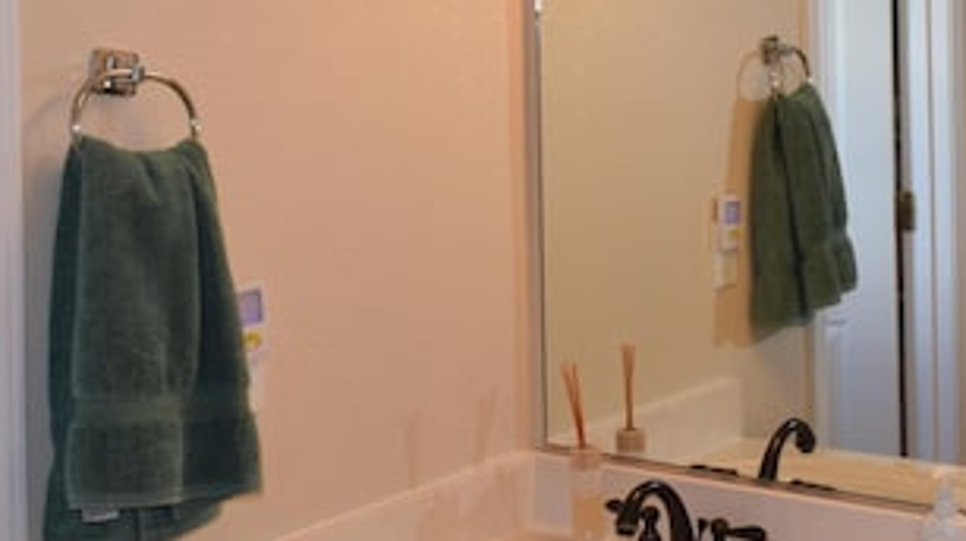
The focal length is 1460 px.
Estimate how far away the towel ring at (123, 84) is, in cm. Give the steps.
Opposite edges: (69, 112), (199, 112)
True span ≈ 13.8 cm
Span in the image = 199 − 69 = 130 px
Depth = focal length × true span ÷ span in the image = 1460 × 13.8 ÷ 130 = 155.0 cm
